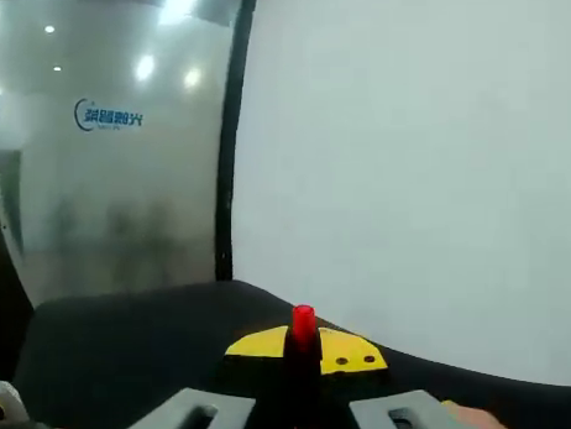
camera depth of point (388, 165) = 46.6 centimeters
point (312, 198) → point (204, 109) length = 55.2 centimeters
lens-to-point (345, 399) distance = 6.1 centimeters
